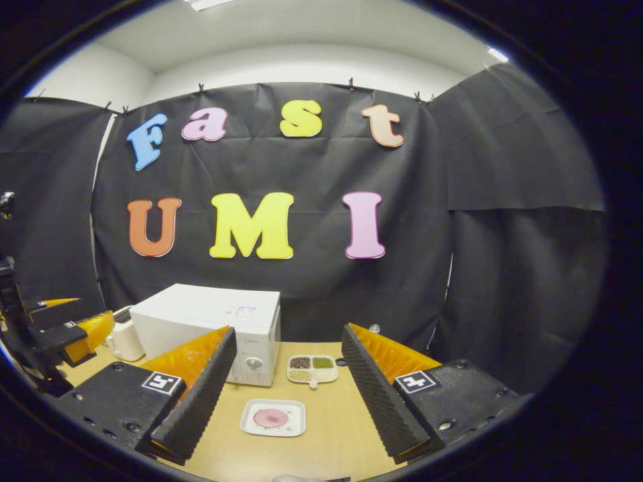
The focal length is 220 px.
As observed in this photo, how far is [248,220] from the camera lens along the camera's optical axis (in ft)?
2.766

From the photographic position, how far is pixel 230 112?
778mm

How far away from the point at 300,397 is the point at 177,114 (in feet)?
4.618

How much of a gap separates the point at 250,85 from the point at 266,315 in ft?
3.841

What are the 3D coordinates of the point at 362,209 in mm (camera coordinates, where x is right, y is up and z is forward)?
(172, 144, 868)

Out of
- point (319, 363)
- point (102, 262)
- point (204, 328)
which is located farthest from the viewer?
point (102, 262)

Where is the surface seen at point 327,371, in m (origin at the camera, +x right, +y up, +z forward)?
(0.042, -0.466, 0.568)

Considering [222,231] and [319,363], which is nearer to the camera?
[319,363]

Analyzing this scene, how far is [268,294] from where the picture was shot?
0.686 m

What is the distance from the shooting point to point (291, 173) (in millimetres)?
850

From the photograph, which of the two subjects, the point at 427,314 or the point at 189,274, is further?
the point at 427,314

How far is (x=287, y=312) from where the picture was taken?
869mm

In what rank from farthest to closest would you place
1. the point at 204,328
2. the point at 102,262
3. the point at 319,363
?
the point at 102,262 → the point at 319,363 → the point at 204,328

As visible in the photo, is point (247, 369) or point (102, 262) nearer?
point (247, 369)

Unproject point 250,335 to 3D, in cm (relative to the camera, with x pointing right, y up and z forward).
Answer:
(-15.5, -24.9, 43.1)

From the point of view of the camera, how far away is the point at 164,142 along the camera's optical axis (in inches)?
28.04

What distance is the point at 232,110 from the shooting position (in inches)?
30.61

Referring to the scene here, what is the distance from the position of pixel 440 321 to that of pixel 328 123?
47.60 inches

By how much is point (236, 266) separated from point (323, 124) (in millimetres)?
808

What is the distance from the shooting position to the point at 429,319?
934 mm

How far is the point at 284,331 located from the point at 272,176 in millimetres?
768

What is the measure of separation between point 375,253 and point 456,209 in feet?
1.524

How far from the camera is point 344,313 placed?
35.28 inches
